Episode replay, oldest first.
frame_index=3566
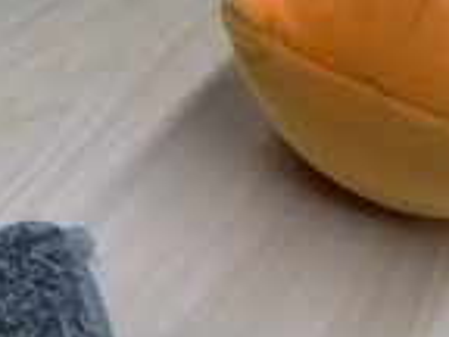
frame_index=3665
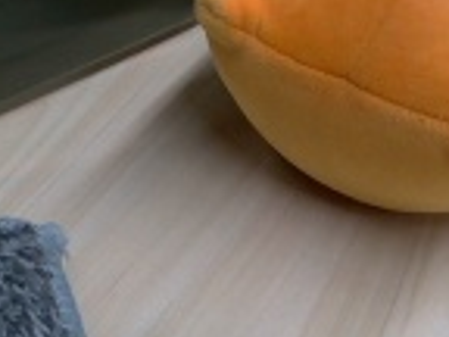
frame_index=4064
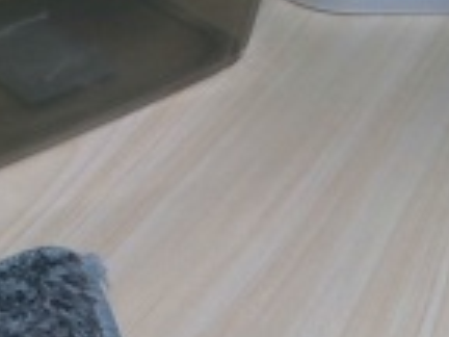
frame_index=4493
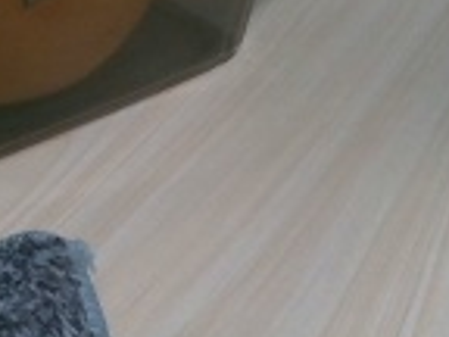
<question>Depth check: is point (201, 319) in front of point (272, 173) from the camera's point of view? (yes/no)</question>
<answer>Yes.</answer>
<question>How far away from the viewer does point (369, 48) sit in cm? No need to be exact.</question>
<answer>The estimated depth of point (369, 48) from the camera is 38 cm.</answer>
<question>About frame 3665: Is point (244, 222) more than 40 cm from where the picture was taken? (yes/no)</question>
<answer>No.</answer>
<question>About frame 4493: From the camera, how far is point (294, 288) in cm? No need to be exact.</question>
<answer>Relative to the camera, point (294, 288) sits at a depth of 24 cm.</answer>
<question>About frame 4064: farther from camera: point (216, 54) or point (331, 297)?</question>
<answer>Measured from the camera, the farther of point (216, 54) and point (331, 297) is point (216, 54).</answer>
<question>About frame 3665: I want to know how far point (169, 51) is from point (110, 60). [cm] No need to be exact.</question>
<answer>Going straight from point (169, 51) to point (110, 60) covers 3 cm.</answer>
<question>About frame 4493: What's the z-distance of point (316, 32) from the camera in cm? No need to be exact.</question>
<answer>Point (316, 32) is at a depth of 39 cm.</answer>
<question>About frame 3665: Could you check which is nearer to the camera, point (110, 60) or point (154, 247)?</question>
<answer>Of point (110, 60) and point (154, 247), the camera is closer to point (154, 247).</answer>
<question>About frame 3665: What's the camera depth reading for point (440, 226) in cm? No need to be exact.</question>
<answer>By my estimate, point (440, 226) is 25 cm from the camera.</answer>
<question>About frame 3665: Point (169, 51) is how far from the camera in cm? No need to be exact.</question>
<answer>The depth at point (169, 51) is 31 cm.</answer>
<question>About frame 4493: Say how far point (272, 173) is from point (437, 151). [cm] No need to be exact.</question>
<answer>Point (272, 173) and point (437, 151) sit about 8 cm from each other.</answer>
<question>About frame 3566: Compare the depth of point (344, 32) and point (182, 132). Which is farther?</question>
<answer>Of point (344, 32) and point (182, 132), the one sitting further away is point (182, 132).</answer>
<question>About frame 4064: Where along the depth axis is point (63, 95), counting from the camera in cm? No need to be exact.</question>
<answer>Point (63, 95) lies at roughly 27 cm from the camera.</answer>
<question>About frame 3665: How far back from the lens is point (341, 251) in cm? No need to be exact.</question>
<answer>Point (341, 251) appears at a camera distance of 23 cm.</answer>
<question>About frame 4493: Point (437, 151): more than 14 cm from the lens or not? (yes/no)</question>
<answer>Yes.</answer>
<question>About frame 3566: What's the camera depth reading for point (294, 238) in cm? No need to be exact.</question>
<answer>The camera sees point (294, 238) at a depth of 24 cm.</answer>
